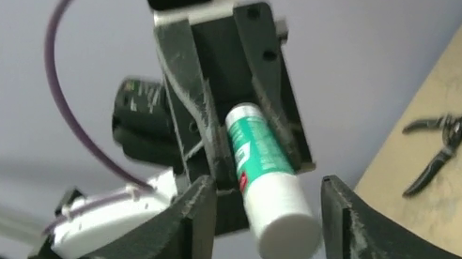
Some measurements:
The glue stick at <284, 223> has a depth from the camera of 0.112 m.
